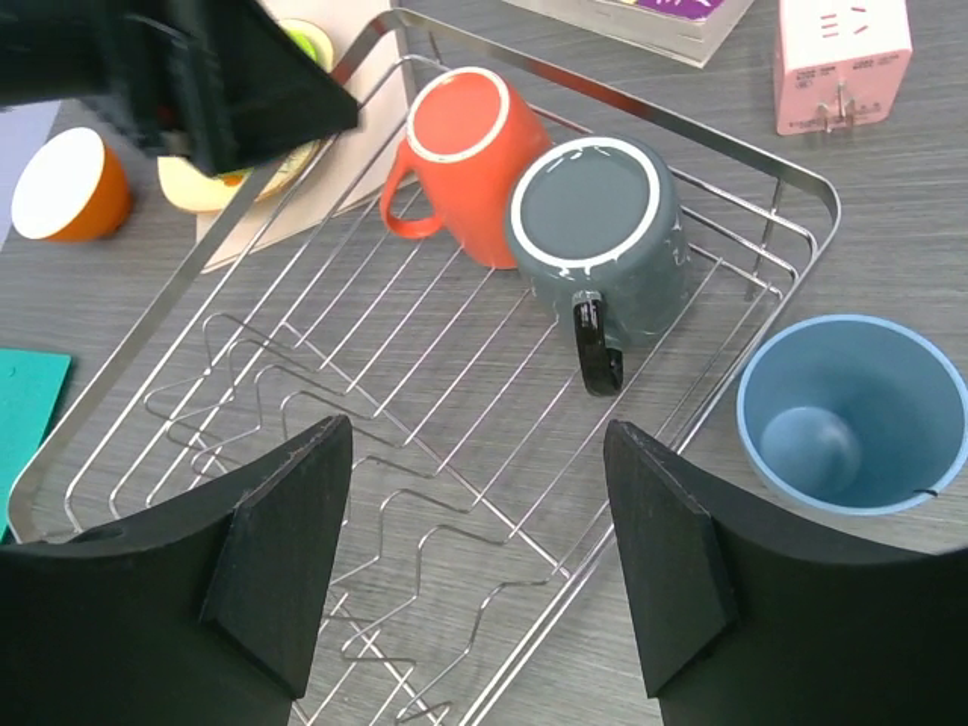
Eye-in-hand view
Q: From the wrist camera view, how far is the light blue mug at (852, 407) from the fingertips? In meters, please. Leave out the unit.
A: 0.244
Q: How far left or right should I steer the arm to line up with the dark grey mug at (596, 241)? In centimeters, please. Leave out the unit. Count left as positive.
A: -5.2
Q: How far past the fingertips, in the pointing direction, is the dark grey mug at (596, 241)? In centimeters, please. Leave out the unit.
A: 13.4
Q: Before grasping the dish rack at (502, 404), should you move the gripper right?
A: Yep.
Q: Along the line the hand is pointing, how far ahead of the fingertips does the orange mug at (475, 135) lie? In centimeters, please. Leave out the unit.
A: 19.4
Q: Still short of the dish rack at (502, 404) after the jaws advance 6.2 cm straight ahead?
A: Yep.
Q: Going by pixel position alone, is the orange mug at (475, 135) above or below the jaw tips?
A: Above.
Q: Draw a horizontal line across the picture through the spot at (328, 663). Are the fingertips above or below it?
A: Above.
